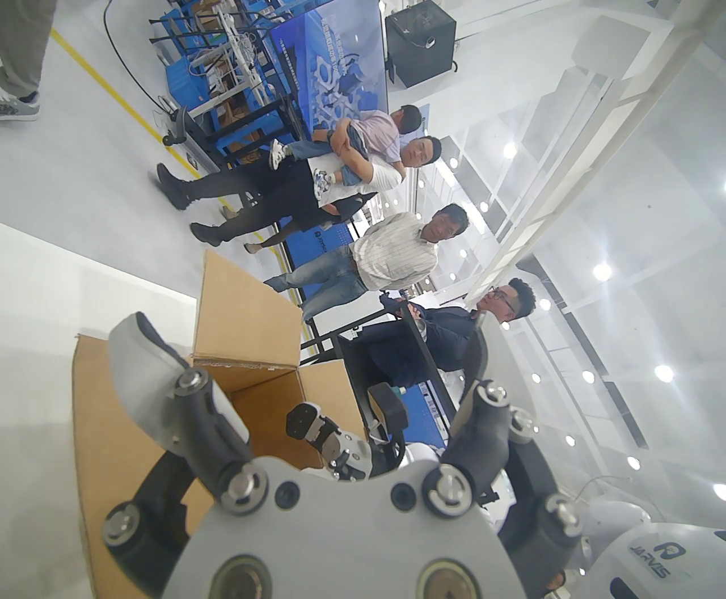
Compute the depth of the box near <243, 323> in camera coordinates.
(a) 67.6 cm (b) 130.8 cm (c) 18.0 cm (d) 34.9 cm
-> d
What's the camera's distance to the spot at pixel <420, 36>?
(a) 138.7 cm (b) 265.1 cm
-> b
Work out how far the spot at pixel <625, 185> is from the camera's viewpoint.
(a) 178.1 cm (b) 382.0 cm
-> b
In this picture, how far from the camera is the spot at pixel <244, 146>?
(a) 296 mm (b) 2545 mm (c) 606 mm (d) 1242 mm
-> b
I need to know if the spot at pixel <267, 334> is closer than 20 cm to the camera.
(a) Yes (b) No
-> b
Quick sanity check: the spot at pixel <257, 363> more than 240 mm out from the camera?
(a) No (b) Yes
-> b
